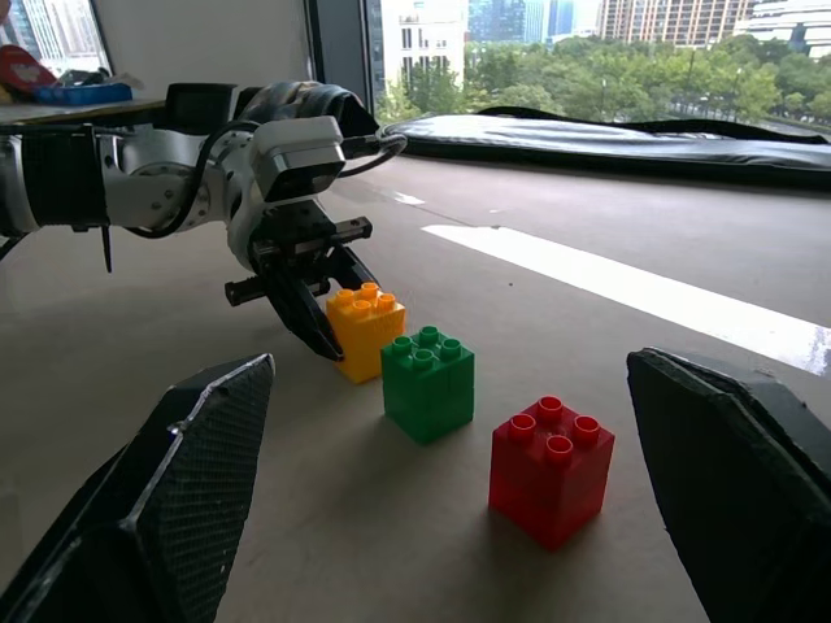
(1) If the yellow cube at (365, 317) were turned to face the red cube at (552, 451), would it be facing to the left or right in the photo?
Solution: right
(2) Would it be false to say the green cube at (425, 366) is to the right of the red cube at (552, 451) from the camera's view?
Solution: yes
